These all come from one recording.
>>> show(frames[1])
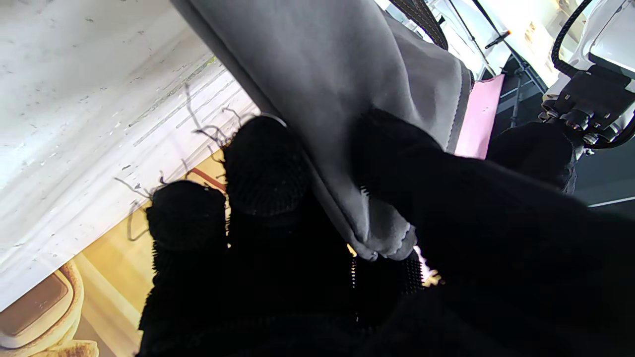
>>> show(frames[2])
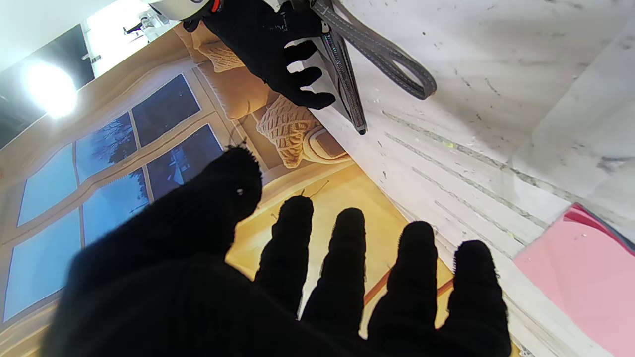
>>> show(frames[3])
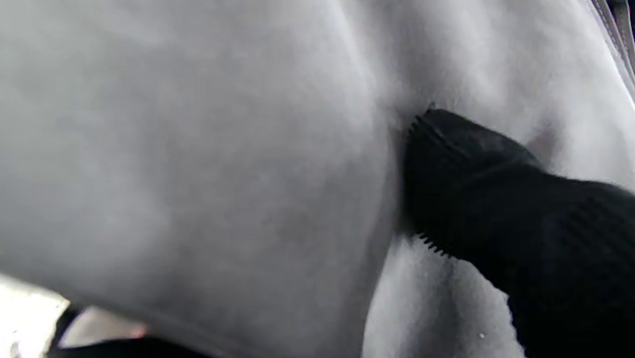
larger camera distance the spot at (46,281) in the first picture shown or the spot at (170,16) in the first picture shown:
spot at (46,281) in the first picture shown
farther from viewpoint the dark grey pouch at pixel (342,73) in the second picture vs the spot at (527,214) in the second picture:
dark grey pouch at pixel (342,73) in the second picture
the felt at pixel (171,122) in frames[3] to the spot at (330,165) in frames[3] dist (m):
0.029
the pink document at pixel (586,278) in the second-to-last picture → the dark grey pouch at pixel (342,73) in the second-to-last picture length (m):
0.304
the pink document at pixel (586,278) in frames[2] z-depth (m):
0.199
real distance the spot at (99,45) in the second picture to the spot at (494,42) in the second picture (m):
5.165
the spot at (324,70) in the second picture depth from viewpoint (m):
0.404
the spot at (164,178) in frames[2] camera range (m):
0.720
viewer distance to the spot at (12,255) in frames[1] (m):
0.281
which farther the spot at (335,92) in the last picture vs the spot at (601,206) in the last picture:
spot at (335,92) in the last picture
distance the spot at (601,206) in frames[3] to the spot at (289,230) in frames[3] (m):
0.051
